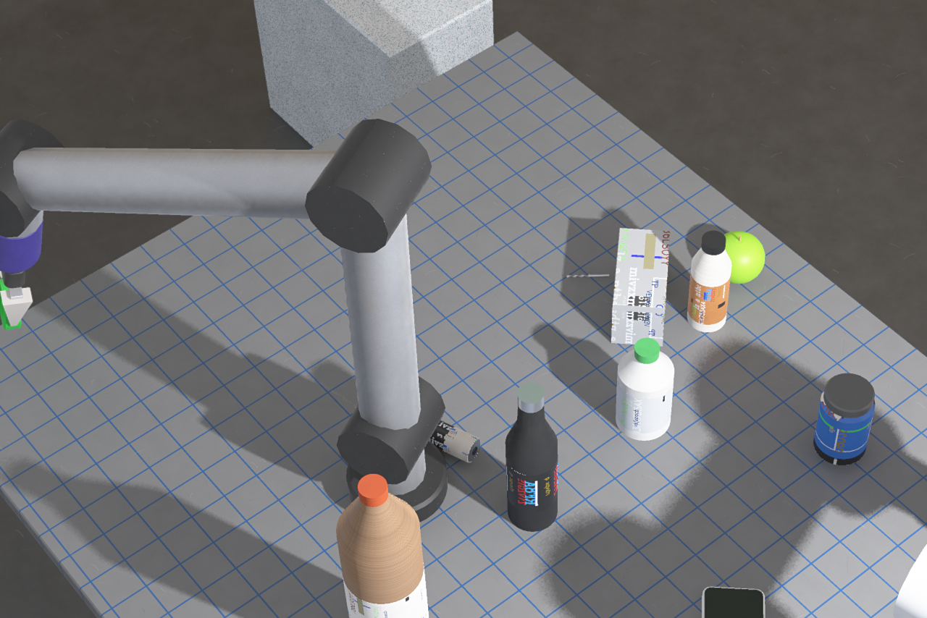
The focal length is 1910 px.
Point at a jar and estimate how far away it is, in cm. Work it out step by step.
Pixel: (844, 419)
Endpoints: (817, 414), (870, 423)
Span in pixels = sqrt((870 - 817)^2 + (423 - 414)^2) = 54 px
Actual span: about 6.2 cm
Distance = focal length * actual span / span in pixels = 1910 * 6.2 / 54 = 219.3 cm
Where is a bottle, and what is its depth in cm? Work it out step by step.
Pixel: (644, 391)
Endpoints: (617, 388), (672, 390)
Span in pixels = sqrt((672 - 617)^2 + (390 - 388)^2) = 55 px
Actual span: about 6.6 cm
Distance = focal length * actual span / span in pixels = 1910 * 6.6 / 55 = 229.2 cm
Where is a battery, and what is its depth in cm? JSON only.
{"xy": [455, 441], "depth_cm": 231.9}
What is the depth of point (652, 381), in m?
2.271
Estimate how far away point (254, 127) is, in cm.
390.7
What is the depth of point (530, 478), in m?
2.185
